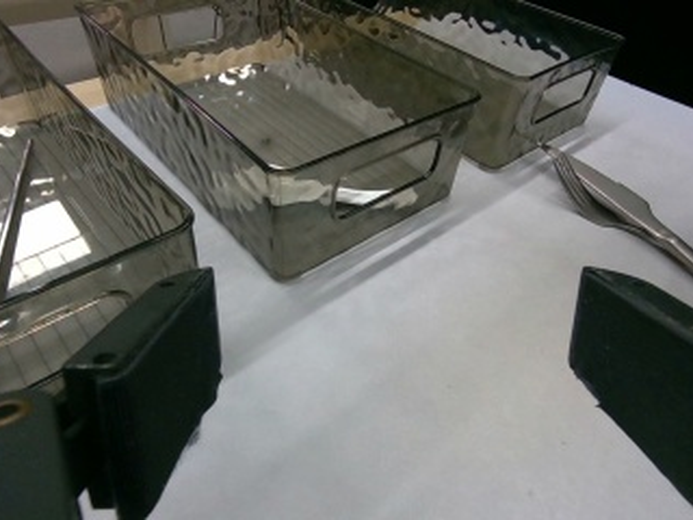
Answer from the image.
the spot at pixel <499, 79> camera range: 32.0 centimetres
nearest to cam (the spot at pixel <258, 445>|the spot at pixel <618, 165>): the spot at pixel <258, 445>
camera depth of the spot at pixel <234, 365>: 23.0 centimetres
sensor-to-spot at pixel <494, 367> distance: 23.8 centimetres
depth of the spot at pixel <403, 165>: 34.9 centimetres
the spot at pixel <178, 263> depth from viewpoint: 19.3 centimetres
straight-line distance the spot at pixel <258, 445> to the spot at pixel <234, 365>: 4.3 centimetres
